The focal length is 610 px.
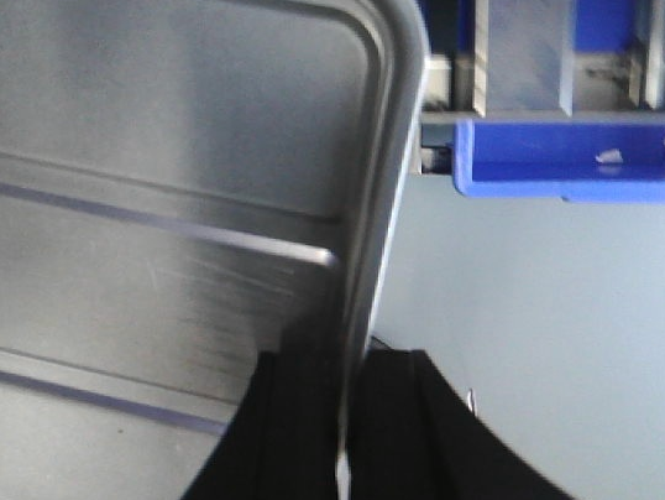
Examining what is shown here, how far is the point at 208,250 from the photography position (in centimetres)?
12.6

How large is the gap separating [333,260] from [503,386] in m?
0.877

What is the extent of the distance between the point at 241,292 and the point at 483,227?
82.4cm

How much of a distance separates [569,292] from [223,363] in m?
0.856

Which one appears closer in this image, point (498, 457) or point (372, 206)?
point (498, 457)

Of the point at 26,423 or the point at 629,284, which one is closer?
the point at 26,423

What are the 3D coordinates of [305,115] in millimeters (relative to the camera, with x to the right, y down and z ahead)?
(-5, -26, 115)

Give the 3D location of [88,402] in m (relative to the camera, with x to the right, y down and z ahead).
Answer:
(-0.057, 0.035, 0.144)

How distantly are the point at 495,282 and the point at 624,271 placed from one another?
0.182 m

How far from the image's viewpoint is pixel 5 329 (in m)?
0.141

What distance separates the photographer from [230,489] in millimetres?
74

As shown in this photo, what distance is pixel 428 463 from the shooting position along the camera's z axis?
0.082 meters

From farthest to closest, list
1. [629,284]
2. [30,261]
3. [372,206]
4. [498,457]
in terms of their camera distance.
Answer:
[629,284] > [30,261] > [372,206] > [498,457]

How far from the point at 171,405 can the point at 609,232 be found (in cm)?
86.8

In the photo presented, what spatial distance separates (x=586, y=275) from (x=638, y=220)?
0.351 feet

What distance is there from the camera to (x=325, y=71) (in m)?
0.112

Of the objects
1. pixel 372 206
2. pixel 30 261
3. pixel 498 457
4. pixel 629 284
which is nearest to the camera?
pixel 498 457

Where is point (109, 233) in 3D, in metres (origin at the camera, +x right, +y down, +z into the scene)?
(-0.047, -0.004, 0.129)

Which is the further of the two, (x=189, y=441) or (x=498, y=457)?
(x=189, y=441)

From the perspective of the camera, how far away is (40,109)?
0.124 metres

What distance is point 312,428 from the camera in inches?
3.40

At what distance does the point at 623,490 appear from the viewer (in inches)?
36.17

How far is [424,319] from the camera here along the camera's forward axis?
94.4 centimetres
